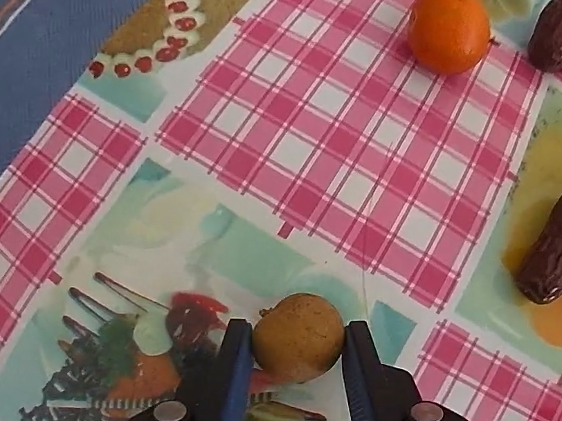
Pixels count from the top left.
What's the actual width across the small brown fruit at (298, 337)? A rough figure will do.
26 mm
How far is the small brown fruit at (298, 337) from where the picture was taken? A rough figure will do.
111 mm
